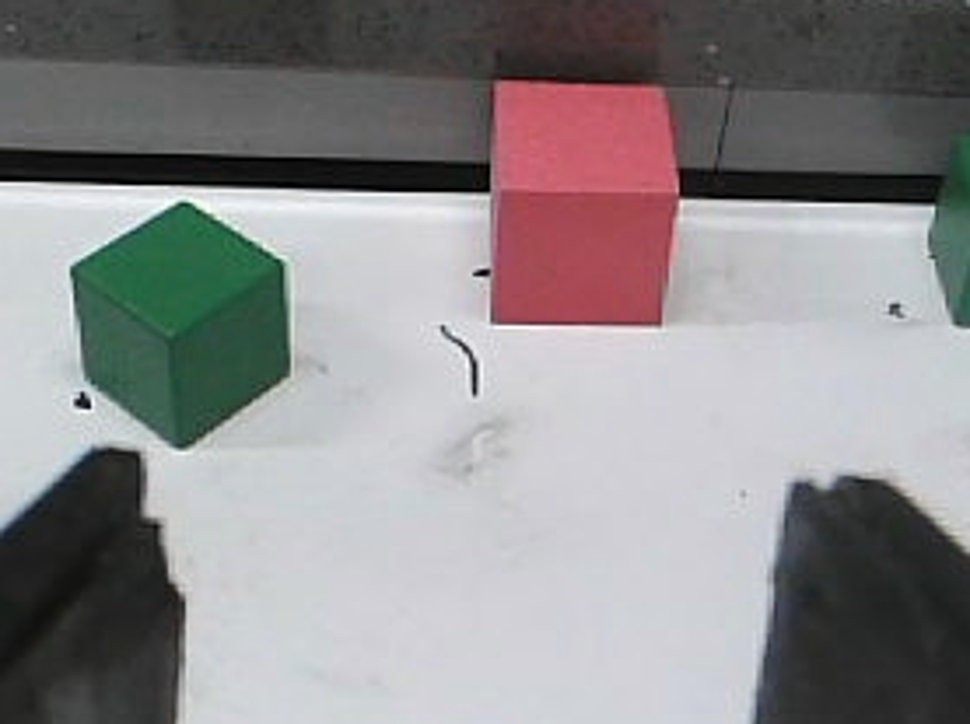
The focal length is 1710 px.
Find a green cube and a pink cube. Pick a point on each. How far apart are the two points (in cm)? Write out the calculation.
Green cube: at (183, 320), depth ~ 51.4 cm
Pink cube: at (583, 204), depth ~ 55.3 cm
Gap across the image ~ 12.6 cm
Depth gap = 55.3 - 51.4 = 3.9 cm
Total distance = sqrt(gap across the image**2 + depth gap**2) = sqrt(12.6**2 + 3.9**2) = 13.2 cm
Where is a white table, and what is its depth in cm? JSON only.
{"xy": [541, 687], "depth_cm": 47.7}
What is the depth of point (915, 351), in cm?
58.8
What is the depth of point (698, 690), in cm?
47.8
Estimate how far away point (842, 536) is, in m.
0.11
